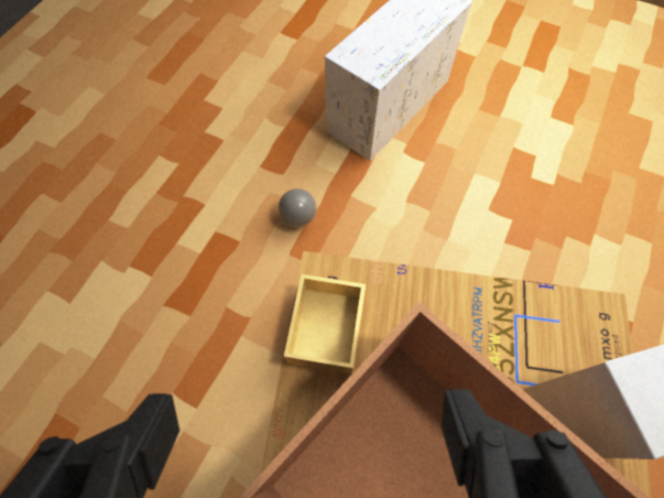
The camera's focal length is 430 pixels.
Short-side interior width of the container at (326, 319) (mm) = 57
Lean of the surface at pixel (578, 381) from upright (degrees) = 0
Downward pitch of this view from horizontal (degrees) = 65
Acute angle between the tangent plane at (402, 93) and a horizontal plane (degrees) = 90
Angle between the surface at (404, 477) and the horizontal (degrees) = 0
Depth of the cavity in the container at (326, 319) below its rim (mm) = 34
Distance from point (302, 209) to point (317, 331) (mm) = 128
